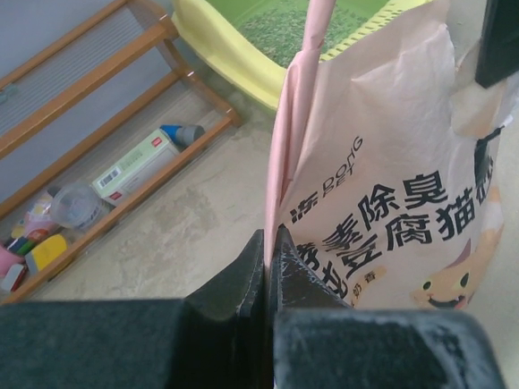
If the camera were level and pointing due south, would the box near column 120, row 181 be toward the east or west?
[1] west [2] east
2
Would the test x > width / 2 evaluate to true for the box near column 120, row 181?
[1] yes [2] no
2
